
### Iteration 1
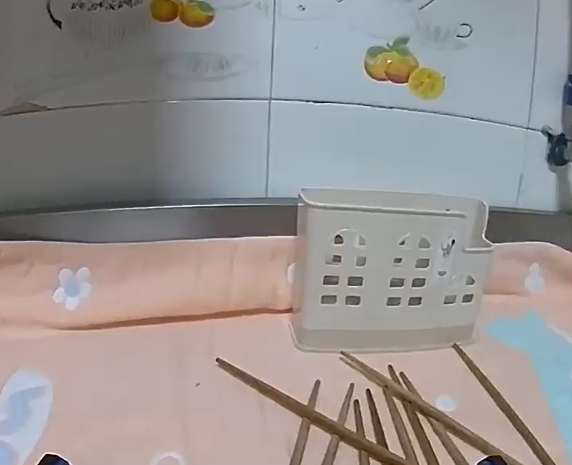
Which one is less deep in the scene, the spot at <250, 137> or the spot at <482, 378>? The spot at <482, 378>.
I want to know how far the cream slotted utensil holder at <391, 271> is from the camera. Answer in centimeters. 43.5 centimetres.
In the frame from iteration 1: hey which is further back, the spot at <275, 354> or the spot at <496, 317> The spot at <496, 317>.

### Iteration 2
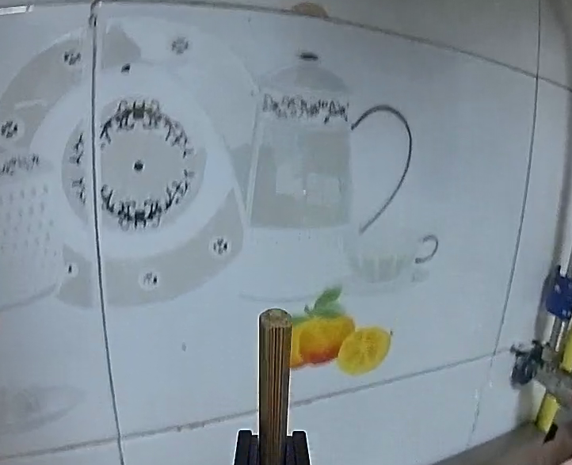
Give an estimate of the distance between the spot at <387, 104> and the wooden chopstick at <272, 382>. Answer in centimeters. 23.6 centimetres.
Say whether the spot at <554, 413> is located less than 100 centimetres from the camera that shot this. Yep.

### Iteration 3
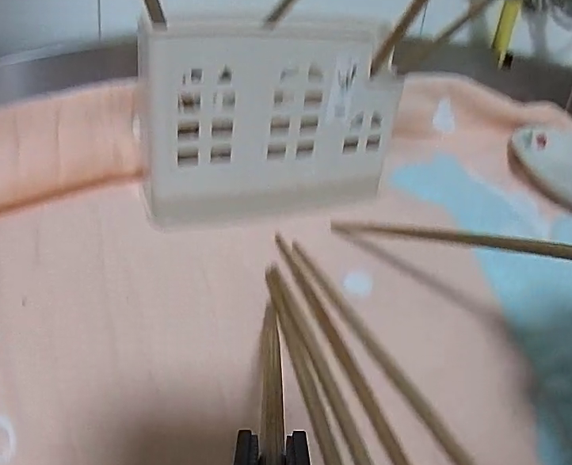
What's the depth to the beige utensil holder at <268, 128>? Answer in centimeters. 32.8 centimetres.
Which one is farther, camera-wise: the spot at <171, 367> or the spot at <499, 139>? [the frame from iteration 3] The spot at <499, 139>.
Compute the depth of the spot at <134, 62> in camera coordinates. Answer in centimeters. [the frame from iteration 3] 36.0 centimetres.
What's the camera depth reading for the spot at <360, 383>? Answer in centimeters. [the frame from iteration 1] 40.5 centimetres.
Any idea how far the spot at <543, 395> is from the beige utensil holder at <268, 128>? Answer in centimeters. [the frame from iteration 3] 24.5 centimetres.
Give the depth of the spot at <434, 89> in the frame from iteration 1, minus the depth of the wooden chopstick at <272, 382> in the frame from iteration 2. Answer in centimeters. 43.1 centimetres.
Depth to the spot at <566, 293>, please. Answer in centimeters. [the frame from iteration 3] 33.8 centimetres.
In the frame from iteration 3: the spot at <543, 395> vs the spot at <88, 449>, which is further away The spot at <543, 395>.
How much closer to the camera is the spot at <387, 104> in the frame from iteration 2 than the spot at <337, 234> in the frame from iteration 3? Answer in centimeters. 6.1 centimetres.
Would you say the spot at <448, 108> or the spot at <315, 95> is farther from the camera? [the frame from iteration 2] The spot at <448, 108>.
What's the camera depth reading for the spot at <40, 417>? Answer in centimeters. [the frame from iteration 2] 24.4 centimetres.
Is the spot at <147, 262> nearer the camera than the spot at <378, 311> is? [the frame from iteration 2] Yep.
